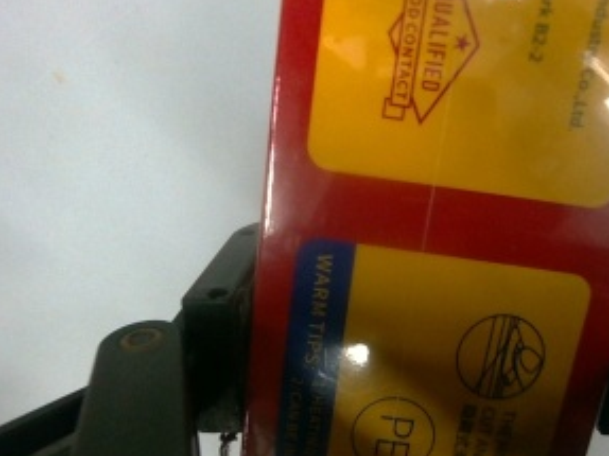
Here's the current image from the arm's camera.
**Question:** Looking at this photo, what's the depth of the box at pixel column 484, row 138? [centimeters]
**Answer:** 5.3 cm

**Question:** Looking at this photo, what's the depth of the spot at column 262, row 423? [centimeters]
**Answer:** 6.6 cm

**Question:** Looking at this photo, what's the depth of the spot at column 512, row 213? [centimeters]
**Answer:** 5.4 cm

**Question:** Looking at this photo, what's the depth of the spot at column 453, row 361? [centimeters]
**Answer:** 5.9 cm

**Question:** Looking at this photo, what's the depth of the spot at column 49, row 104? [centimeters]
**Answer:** 12.5 cm

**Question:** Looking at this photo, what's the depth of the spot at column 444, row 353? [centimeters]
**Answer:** 5.9 cm

